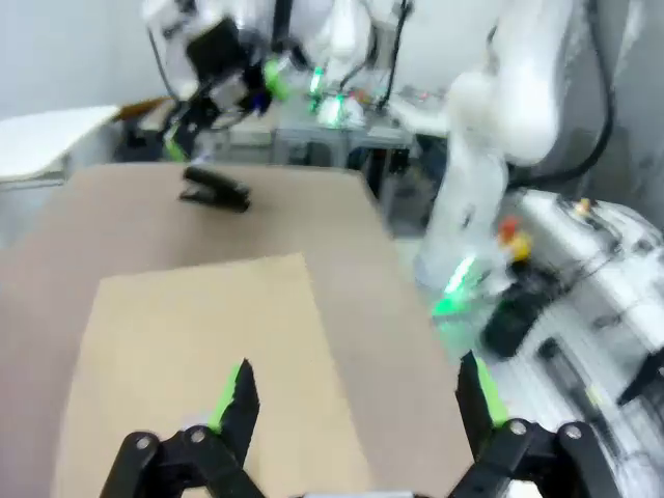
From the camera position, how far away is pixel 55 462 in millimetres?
213

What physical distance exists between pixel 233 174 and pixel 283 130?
86.7 centimetres

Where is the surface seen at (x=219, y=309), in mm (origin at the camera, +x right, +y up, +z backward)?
(-84, -41, -269)

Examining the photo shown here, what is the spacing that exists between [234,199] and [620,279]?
83.2 cm

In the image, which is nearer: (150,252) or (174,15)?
(174,15)

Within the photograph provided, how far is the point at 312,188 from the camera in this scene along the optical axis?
2.227ft

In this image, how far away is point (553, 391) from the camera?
0.544 m

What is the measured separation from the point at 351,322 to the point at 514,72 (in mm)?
424

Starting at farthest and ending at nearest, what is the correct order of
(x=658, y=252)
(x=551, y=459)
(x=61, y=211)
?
(x=658, y=252)
(x=61, y=211)
(x=551, y=459)

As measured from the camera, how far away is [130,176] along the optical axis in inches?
24.69

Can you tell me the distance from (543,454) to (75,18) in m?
2.675

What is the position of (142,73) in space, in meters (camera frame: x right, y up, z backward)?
(-1.436, 1.373, -2.365)

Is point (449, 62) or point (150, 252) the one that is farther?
point (449, 62)

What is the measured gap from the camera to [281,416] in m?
0.203

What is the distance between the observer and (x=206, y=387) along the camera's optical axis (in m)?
0.214

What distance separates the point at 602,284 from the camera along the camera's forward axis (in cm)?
67.3

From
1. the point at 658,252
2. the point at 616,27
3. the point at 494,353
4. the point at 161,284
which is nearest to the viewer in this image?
the point at 161,284

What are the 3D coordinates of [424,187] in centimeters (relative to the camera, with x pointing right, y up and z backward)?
(63.1, 46.0, -248.9)

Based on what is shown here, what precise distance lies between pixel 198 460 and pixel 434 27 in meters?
3.304

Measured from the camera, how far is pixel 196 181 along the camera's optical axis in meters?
0.570

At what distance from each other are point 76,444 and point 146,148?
2708 millimetres

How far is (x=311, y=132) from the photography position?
59.61 inches

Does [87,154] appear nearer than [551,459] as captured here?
No
